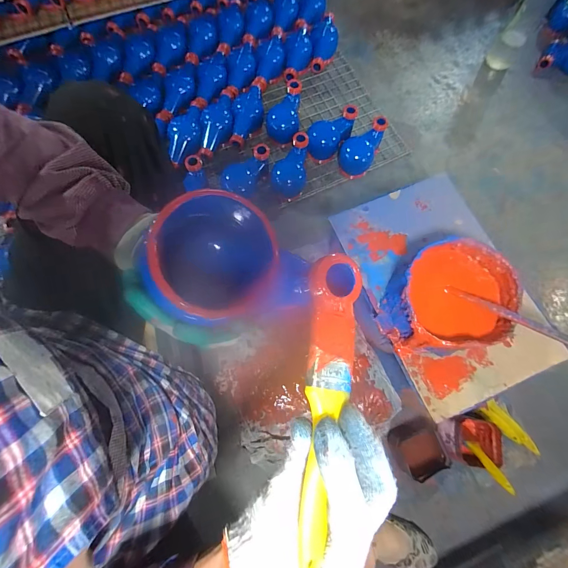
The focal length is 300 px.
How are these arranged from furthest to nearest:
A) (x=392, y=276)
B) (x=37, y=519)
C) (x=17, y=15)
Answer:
1. (x=17, y=15)
2. (x=392, y=276)
3. (x=37, y=519)

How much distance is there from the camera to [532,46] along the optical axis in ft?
3.300

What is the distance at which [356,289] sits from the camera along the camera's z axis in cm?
22.5

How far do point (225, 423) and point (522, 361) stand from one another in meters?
0.567

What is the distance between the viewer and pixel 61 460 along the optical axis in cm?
19.7

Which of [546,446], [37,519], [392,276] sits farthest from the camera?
[546,446]

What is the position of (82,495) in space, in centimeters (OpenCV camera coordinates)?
(-13.3, 14.0, 19.9)

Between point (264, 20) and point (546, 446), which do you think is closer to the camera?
point (546, 446)

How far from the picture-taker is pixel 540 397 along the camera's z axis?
73.6 cm

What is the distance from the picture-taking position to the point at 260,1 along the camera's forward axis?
964mm

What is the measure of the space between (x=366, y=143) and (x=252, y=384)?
0.686m

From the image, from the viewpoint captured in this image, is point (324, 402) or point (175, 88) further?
point (175, 88)

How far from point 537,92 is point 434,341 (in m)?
1.047

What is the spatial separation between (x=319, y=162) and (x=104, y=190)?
0.692 meters

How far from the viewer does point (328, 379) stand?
20.5cm

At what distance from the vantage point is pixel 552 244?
83.1 centimetres

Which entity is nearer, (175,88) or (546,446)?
(546,446)

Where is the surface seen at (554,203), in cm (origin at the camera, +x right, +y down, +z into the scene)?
(76.5, -22.8, 85.6)

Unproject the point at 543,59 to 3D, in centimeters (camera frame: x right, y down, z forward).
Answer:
(82.8, -71.8, 96.4)

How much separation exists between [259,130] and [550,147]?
854 millimetres

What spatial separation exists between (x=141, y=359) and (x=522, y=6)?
50.88 inches

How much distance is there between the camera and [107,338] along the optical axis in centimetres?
38.5

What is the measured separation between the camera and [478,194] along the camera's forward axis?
2.831ft
